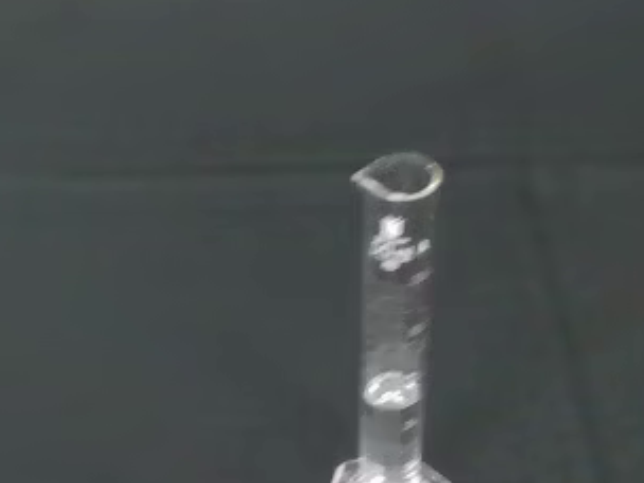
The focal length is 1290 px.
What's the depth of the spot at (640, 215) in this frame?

About 75.6 centimetres

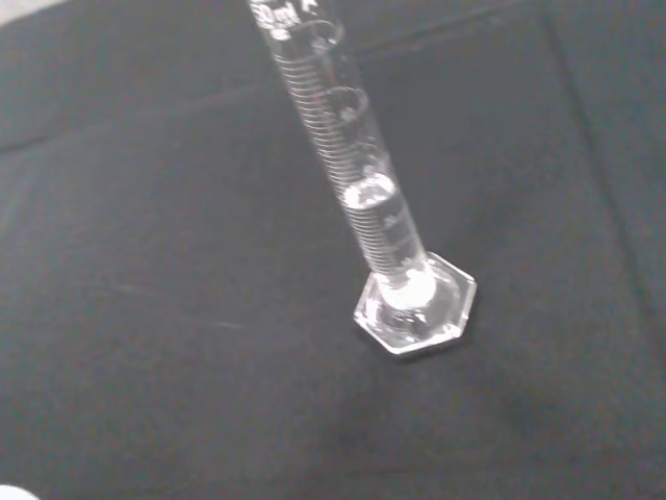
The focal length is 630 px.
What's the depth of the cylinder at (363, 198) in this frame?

About 26.0 centimetres

